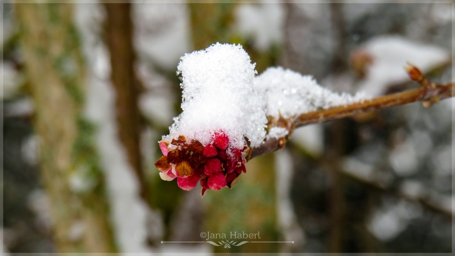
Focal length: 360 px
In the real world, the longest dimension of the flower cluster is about 1 inch.
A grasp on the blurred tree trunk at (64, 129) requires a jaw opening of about 2 inches.
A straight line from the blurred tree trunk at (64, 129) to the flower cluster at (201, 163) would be 9 inches long.
